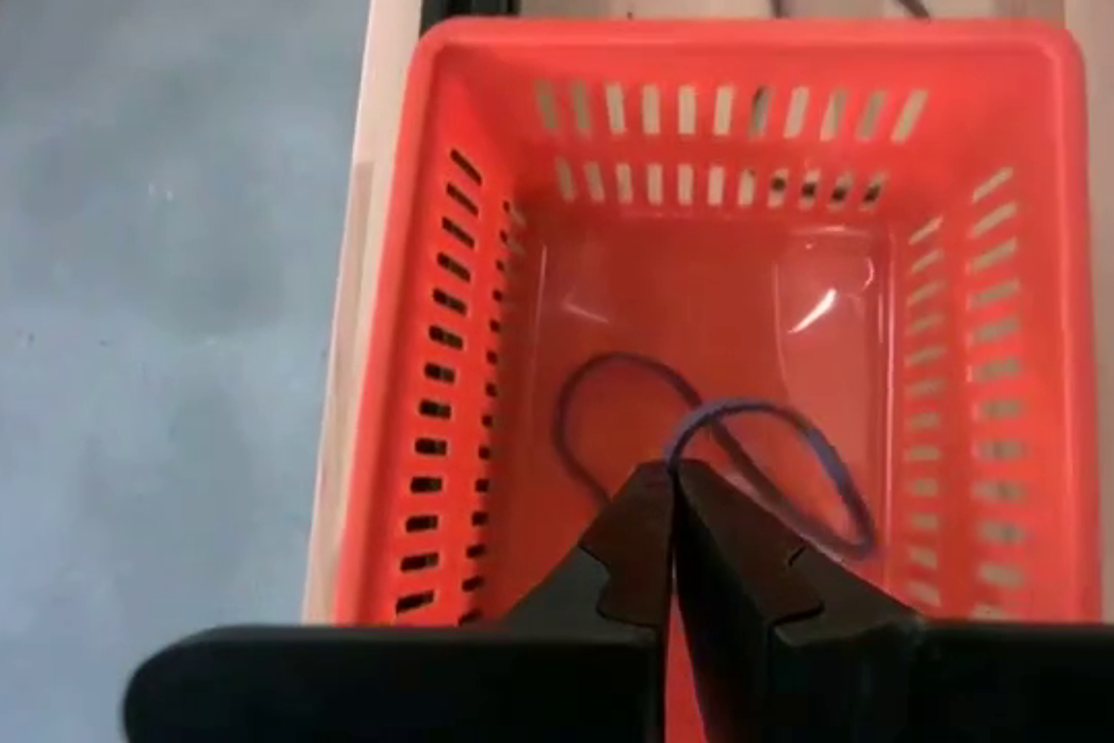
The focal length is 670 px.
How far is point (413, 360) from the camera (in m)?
0.118
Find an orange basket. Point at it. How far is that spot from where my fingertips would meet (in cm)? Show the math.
Where the fingertips would meet: pixel (676, 494), depth ≈ 11.0 cm
Orange basket: pixel (1024, 310), depth ≈ 10.9 cm
Forward = object depth - fingertip depth = 10.9 - 11.0 = -0.1 cm
Right of the fingertips ≈ 5.7 cm
Down from the fingertips ≈ -3.0 cm
Straight-line distance = √(forward² + right² + down²) = √((-0.1)² + 5.7² + (-3.0)²) = 6.4 cm
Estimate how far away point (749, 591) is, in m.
0.065
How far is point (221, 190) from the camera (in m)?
1.159
